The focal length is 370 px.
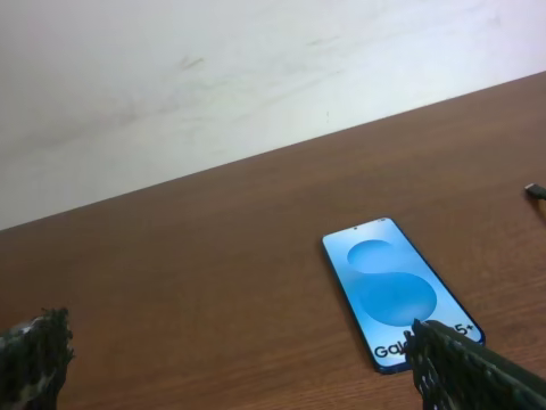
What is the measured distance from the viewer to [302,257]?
378mm

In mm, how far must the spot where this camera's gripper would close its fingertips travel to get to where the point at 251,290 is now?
265

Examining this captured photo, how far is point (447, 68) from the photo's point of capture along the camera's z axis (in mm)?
592

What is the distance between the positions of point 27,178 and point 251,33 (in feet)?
1.454

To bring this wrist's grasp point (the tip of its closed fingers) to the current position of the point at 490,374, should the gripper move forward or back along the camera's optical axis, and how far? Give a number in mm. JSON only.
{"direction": "back", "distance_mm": 22}

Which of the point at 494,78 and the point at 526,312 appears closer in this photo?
the point at 526,312

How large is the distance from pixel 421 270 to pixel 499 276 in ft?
0.189

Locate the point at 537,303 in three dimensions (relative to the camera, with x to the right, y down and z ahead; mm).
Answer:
(189, 70, 276)

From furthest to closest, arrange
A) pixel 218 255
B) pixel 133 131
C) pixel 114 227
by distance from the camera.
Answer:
pixel 133 131 > pixel 114 227 > pixel 218 255

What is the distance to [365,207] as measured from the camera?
1.392 ft

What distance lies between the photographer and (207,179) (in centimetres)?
59.4

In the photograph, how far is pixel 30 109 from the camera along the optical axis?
0.548m

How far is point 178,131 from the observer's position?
0.591 meters

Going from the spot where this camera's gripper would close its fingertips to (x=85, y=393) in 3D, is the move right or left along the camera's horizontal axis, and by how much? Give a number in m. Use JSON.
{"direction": "left", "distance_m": 0.150}

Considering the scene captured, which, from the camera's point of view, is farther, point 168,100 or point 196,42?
point 168,100

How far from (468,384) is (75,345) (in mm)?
372

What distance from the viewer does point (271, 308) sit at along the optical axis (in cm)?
33.1

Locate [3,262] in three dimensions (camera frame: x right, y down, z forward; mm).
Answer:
(-412, 88, 533)

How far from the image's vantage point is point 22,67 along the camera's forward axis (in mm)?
519

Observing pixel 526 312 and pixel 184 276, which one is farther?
pixel 184 276

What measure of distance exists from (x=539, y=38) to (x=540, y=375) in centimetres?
55.3

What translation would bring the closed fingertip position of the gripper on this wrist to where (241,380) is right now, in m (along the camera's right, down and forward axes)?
(-0.016, 0.099, 0.181)

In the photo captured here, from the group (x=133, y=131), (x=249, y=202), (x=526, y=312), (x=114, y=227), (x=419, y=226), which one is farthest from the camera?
(x=133, y=131)

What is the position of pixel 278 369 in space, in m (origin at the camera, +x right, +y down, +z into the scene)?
(0.003, 0.124, 0.278)

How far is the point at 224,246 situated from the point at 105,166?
31.0cm

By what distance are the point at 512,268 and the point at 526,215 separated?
2.89 inches

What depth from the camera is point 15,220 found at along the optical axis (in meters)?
0.636
